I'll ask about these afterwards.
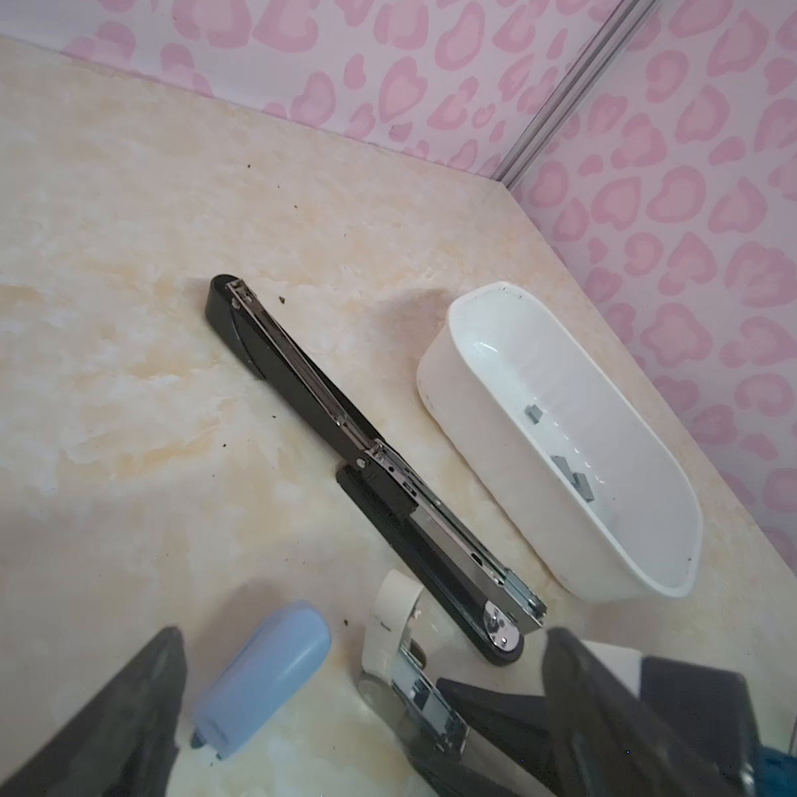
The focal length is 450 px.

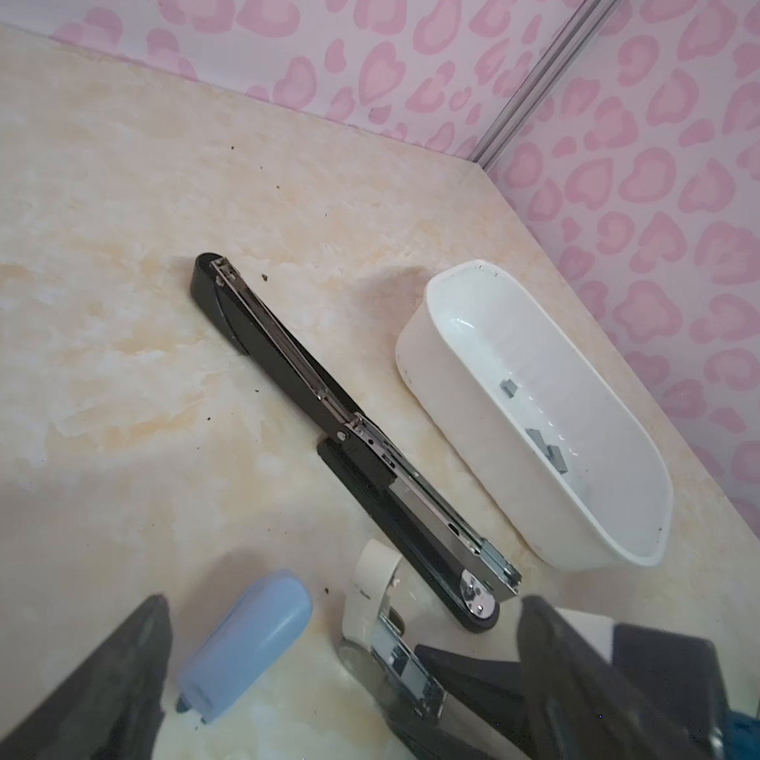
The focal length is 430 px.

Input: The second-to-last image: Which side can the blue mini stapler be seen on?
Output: Left
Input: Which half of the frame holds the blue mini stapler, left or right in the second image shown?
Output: Left
